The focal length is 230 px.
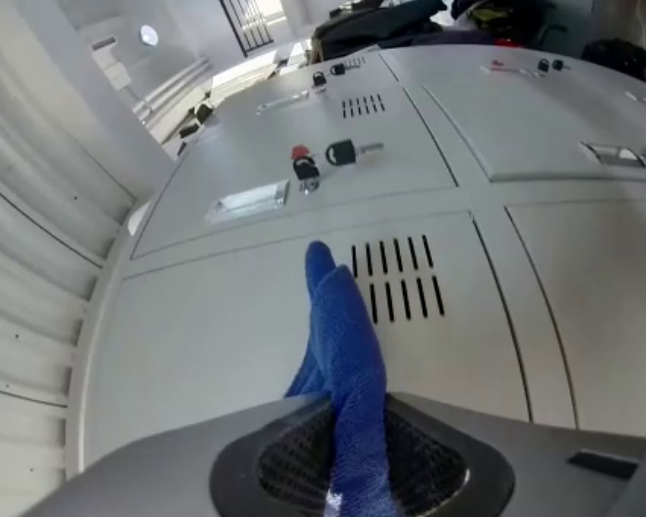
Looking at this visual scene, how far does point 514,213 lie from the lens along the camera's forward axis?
14.7cm

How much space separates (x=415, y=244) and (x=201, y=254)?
8.36 inches

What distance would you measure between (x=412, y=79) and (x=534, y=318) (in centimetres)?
42.6

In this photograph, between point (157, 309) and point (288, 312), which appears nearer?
point (288, 312)

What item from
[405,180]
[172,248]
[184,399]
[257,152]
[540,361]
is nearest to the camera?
[540,361]

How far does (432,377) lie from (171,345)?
0.218 metres

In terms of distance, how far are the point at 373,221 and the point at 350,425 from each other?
15.1 cm

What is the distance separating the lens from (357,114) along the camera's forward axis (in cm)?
30.1

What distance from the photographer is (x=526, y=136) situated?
7.40 inches

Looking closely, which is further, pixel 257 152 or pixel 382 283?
pixel 257 152

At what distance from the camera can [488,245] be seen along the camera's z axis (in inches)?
5.58

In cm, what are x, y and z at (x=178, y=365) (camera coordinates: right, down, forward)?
(-12.7, 8.9, 17.3)

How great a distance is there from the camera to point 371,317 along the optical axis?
0.472 ft

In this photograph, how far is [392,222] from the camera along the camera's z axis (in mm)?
180

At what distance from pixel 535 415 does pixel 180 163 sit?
1.921 feet

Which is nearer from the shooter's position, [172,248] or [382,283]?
[382,283]

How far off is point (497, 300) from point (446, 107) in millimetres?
276

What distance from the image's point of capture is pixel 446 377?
0.108 metres

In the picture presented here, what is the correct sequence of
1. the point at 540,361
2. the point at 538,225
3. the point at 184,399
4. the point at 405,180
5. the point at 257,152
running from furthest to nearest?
the point at 257,152 > the point at 405,180 > the point at 184,399 > the point at 538,225 > the point at 540,361

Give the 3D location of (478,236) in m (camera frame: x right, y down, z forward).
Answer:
(0.115, -0.019, 0.149)

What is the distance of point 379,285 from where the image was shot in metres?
0.155

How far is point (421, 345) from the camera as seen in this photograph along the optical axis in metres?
0.123

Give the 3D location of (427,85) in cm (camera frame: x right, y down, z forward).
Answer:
(16.1, -28.9, 30.9)
